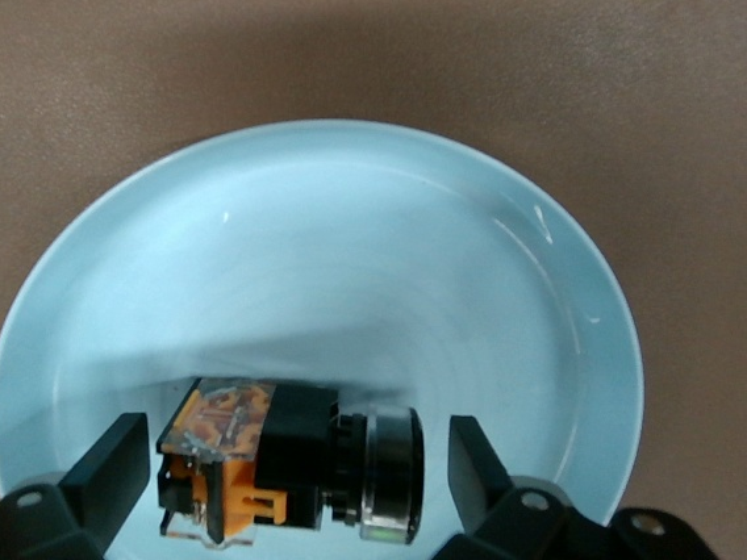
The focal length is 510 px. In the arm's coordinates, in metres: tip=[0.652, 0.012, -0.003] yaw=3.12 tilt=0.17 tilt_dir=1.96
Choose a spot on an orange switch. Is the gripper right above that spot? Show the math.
Orange switch: pixel (288, 468)
Where the gripper would land: (298, 442)
Error right in the image ~ -0.002 m
Error up in the image ~ 0.018 m, ignoring height (the point only appears below the landing spot because of the viewpoint)
Image right, in the arm's axes = (cos(yaw), sin(yaw)) = (cos(3.12), sin(3.12)) = (-1.000, 0.022)
Image up, in the arm's axes = (-sin(yaw), cos(yaw)) = (-0.022, -1.000)
Move = error right * image right + error up * image up = -0.002 * (-1.000, 0.022) + 0.018 * (-0.022, -1.000) = (0.002, -0.018) m
New position = tip + move = (0.652, 0.012) + (0.002, -0.018) = (0.654, -0.006) m
Distance to move = sqrt(0.002**2 + (-0.018)**2) = 0.018 m
Lined up (within 0.02 m)? 0.018 < 0.02, so yes
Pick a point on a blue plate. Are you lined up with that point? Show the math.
Blue plate: pixel (339, 246)
Where the gripper would land: (298, 442)
Error right in the image ~ 0.014 m
Error up in the image ~ 0.066 m
Image right, in the arm's axes = (cos(yaw), sin(yaw)) = (cos(3.12), sin(3.12)) = (-1.000, 0.022)
Image up, in the arm's axes = (-sin(yaw), cos(yaw)) = (-0.022, -1.000)
Move = error right * image right + error up * image up = 0.014 * (-1.000, 0.022) + 0.066 * (-0.022, -1.000) = (-0.015, -0.066) m
New position = tip + move = (0.652, 0.012) + (-0.015, -0.066) = (0.637, -0.054) m
Distance to move = sqrt((-0.015)**2 + (-0.066)**2) = 0.068 m
Lined up (within 0.02 m)? 0.068 >= 0.02, so no
